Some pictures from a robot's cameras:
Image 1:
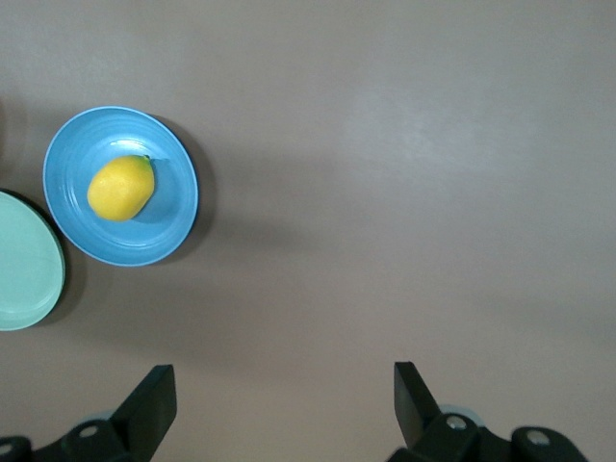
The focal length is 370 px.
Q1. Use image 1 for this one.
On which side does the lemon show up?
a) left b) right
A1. a)

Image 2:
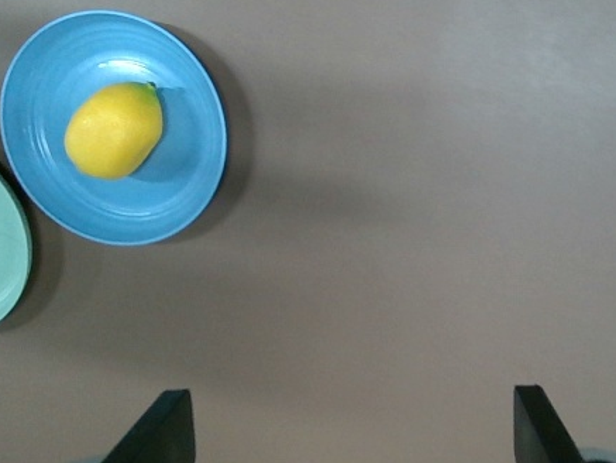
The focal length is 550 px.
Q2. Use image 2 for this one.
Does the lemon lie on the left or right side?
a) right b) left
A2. b)

